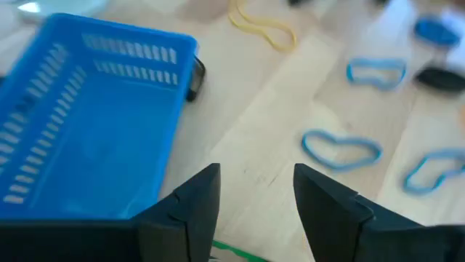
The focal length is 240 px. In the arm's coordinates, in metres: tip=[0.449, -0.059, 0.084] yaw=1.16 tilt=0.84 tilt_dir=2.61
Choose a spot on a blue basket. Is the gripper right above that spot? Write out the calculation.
Blue basket: pixel (94, 88)
Where the gripper would land: (233, 208)
Offset right in the image ≈ -0.130 m
Offset up in the image ≈ 0.104 m
Image right, in the arm's axes = (cos(yaw), sin(yaw)) = (cos(1.16), sin(1.16)) = (0.399, 0.917)
Image up, in the arm's axes = (-sin(yaw), cos(yaw)) = (-0.917, 0.399)
Move = offset right × image right + offset up × image up = -0.130 × (0.399, 0.917) + 0.104 × (-0.917, 0.399) = (-0.147, -0.078) m
Target = tip + move = (0.449, -0.059) + (-0.147, -0.078) = (0.302, -0.137) m
Length of the move = √((-0.147)² + (-0.078)²) = 0.166 m
Lined up (within 0.02 m)? 0.166 ≥ 0.02, so no
